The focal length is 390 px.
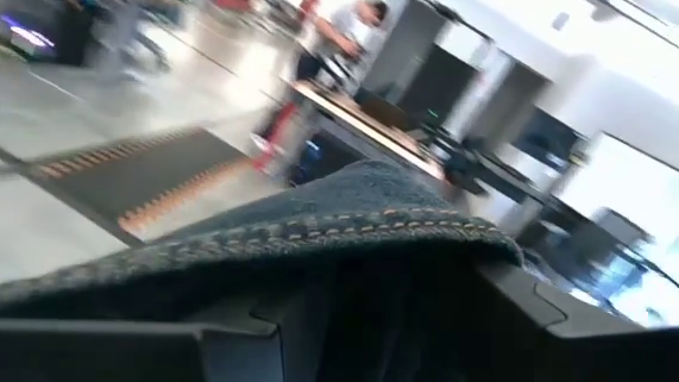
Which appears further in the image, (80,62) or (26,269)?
(80,62)

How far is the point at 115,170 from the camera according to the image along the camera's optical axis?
218.3 cm

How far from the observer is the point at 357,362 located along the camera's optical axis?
9.6 cm

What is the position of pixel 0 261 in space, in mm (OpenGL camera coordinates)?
(-1256, -260, -1427)

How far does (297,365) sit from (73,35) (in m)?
3.396

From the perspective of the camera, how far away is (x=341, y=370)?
96mm

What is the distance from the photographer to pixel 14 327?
0.034 meters

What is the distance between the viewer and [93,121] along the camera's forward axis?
2430mm

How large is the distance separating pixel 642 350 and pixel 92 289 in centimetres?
7.9

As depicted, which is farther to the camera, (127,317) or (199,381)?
(127,317)

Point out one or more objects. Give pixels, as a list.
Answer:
- person (350, 29)

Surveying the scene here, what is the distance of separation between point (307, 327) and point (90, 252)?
1924mm

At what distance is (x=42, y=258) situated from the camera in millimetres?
1522

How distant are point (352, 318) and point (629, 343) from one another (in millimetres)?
59

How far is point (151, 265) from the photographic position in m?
0.066

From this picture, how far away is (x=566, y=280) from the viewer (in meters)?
3.663

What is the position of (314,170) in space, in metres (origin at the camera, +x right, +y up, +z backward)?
(-0.196, 0.160, -3.043)

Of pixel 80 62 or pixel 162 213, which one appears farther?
pixel 80 62
